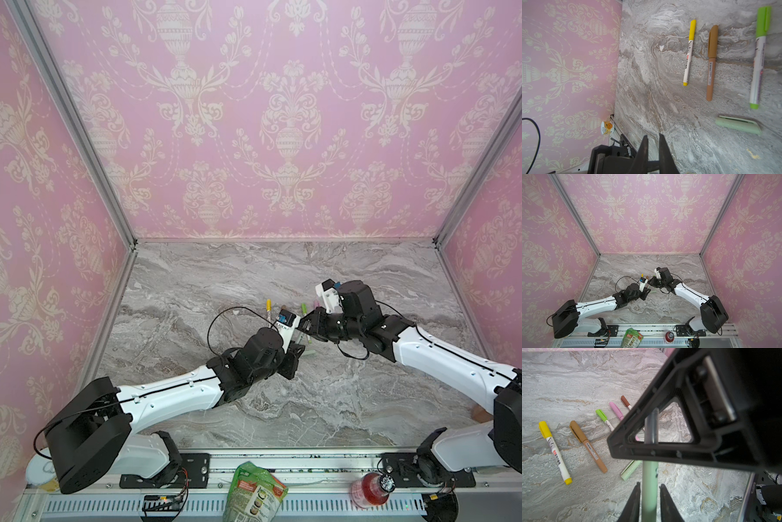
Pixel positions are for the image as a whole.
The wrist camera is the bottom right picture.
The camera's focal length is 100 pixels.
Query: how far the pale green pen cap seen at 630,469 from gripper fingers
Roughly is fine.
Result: 0.13 m
